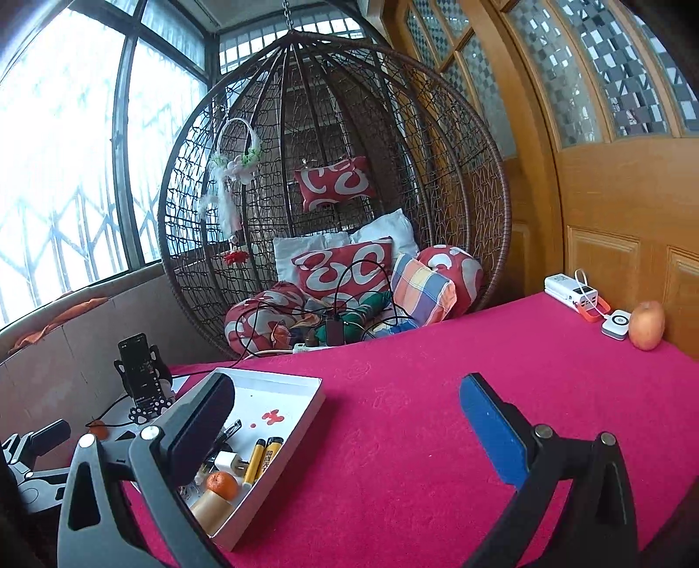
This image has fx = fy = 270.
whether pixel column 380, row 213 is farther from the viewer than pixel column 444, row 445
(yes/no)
yes
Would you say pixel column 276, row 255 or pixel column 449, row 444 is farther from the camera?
Pixel column 276, row 255 is more distant.
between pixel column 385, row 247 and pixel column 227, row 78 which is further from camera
Pixel column 385, row 247 is further.
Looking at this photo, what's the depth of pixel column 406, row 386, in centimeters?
Pixel column 406, row 386 sits about 41.0cm away.
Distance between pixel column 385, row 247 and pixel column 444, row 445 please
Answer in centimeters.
The distance is about 81.6cm.
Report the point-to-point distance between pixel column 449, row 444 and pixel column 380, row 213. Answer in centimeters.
I'd say 101.1cm.
